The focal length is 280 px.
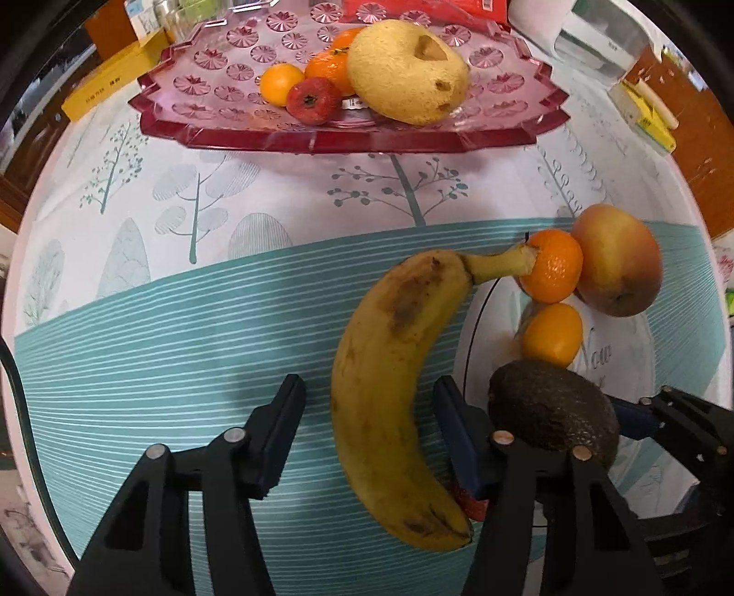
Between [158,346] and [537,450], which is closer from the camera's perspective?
[537,450]

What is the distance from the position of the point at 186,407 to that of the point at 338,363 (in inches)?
3.44

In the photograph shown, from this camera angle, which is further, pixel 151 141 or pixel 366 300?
pixel 151 141

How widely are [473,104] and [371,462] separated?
0.206 m

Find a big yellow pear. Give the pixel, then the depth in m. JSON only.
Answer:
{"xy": [404, 74], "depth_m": 0.102}

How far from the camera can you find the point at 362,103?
16.2 cm

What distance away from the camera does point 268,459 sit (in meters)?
0.069

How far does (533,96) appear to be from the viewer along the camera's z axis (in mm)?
108

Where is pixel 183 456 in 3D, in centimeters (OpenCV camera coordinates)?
(-5.5, 4.4, 6.4)

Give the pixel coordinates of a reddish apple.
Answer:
(615, 262)

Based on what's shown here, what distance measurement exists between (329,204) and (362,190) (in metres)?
0.021

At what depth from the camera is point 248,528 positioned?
0.045 meters

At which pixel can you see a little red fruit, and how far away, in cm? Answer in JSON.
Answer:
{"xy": [314, 101], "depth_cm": 13.2}

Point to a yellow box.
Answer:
[110,87]

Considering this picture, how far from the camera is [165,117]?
3.41 inches

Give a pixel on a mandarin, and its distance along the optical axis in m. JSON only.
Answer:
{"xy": [553, 266], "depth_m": 0.112}

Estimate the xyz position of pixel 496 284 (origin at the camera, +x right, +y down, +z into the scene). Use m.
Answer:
(0.072, -0.015, 0.142)

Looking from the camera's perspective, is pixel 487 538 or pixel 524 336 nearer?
pixel 487 538

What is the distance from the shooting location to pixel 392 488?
0.090m

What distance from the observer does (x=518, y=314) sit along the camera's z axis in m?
0.140

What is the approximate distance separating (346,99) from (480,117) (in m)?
0.098

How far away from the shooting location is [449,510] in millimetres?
89

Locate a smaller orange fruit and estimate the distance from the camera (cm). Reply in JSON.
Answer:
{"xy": [553, 335], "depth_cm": 11.2}
